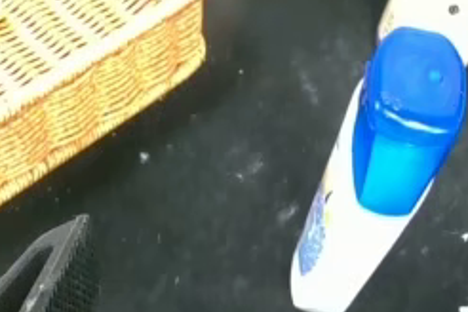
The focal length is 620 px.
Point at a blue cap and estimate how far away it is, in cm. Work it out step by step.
Pixel: (415, 82)
Endpoints: (387, 213), (429, 33)
Span in the image = sqrt((429 - 387)**2 + (213 - 33)**2) = 185 px
Actual span ~ 6.0 cm
Depth = focal length * actual span / span in the image = 620 * 6.0 / 185 = 20.1 cm
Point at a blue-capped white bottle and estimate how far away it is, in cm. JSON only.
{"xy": [404, 120], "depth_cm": 18.8}
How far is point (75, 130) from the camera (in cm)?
33.4
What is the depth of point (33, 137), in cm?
31.5
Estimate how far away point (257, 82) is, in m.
0.387
